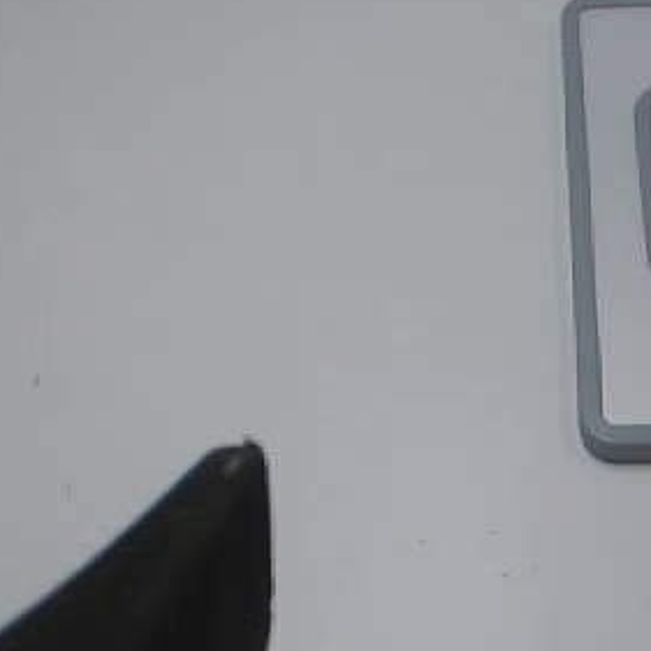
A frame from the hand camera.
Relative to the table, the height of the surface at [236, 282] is 0.0 centimeters.
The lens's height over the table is 33.6 centimeters.
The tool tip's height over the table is 22.3 centimeters.
